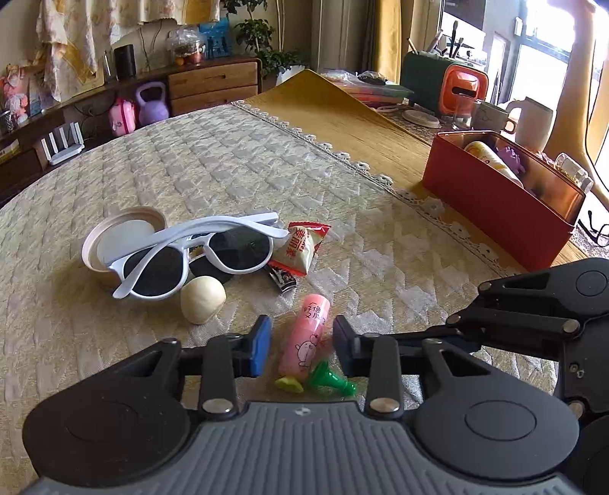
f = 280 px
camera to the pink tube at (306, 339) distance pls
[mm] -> Roughly 149 millimeters.
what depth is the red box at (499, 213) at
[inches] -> Roughly 8.9 inches.
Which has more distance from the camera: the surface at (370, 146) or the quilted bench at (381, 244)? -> The surface at (370, 146).
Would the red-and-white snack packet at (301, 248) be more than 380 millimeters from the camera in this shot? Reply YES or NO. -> NO.
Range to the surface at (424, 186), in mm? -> Roughly 302 millimeters.
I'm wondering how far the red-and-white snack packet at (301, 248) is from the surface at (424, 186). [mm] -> Roughly 194 millimeters.
